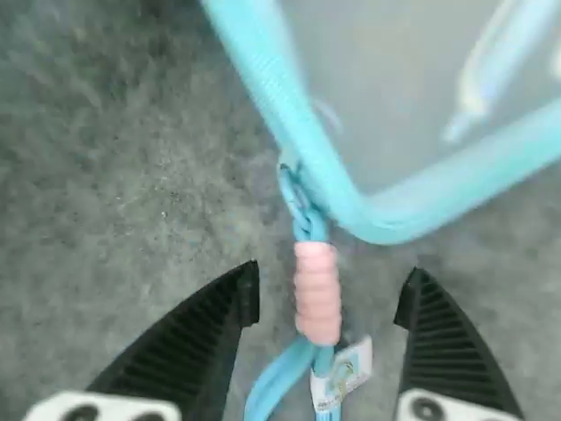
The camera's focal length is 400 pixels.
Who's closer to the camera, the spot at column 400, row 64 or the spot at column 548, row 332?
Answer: The spot at column 400, row 64.
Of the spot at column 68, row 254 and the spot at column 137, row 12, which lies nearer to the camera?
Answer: The spot at column 137, row 12.
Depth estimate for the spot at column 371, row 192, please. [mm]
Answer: Approx. 150 millimetres.
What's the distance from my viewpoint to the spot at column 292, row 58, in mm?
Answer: Approx. 137 millimetres.
